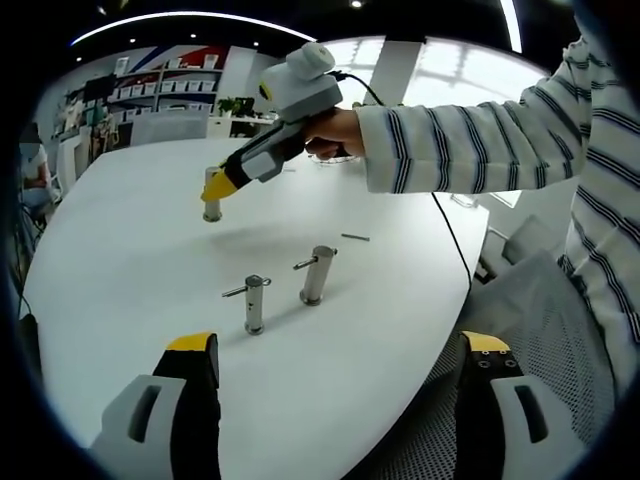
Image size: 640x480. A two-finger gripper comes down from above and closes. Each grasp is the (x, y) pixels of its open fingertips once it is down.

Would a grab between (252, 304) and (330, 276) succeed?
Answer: No

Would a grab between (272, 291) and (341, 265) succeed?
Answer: Yes

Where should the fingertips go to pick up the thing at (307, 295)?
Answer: [[298, 260], [325, 294]]

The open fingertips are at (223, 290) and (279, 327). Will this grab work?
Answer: Yes

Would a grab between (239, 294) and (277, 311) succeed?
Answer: Yes

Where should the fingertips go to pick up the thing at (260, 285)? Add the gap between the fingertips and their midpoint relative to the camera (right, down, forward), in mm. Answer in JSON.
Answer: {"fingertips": [[238, 284], [273, 331]], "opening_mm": 56, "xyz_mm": [-64, 51, 159]}

